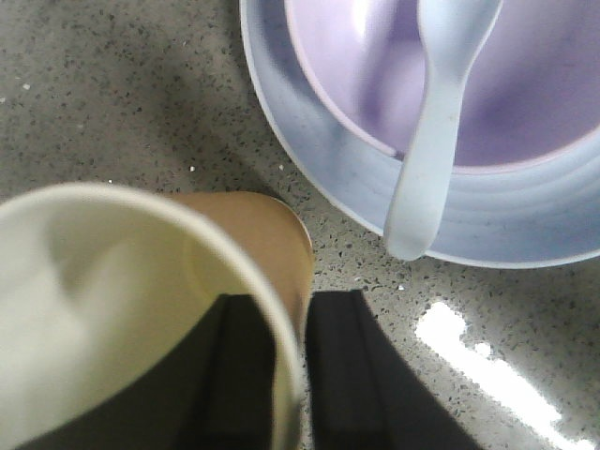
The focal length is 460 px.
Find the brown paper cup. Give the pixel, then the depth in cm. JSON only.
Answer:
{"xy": [142, 309], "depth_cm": 15.5}

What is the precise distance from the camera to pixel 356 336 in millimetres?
94

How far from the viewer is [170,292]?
0.163m

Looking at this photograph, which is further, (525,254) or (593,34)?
(525,254)

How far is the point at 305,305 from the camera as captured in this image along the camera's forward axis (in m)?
0.136

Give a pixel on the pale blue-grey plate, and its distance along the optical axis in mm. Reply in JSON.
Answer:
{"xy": [525, 224], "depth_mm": 206}

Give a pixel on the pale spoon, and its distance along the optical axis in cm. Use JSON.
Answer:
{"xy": [430, 142], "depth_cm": 15.8}

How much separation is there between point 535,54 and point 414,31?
0.170 ft

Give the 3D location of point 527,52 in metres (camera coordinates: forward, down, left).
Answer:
(0.198, -0.066, -0.101)

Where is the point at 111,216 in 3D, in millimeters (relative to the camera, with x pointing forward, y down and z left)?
(134, 3, 51)

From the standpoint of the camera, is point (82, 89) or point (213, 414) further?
point (82, 89)

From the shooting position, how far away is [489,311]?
0.228 m

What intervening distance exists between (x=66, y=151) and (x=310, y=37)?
0.466ft

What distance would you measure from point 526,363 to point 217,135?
19.0 centimetres

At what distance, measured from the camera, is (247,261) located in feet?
0.272

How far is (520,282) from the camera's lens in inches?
8.92

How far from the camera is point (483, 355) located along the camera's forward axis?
0.750 feet

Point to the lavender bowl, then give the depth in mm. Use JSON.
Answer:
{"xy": [356, 56], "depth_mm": 215}

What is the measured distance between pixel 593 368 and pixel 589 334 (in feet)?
0.057

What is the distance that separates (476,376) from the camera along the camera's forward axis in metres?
0.229

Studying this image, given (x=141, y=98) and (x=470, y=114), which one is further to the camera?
(x=141, y=98)
